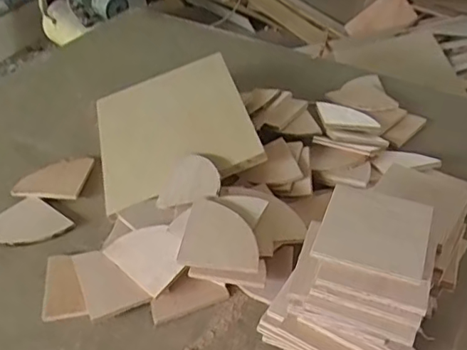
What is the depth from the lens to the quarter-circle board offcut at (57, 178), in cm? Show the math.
Opposite edges: (11, 189), (88, 177)
True size across the view ≈ 12.6 cm
Apparent size = √((88 − 11)² + (189 − 177)²) = 78 px
Focal length ≈ 540 px
Depth = focal length × true size / apparent size = 540 × 12.6 / 78 = 87.2 cm
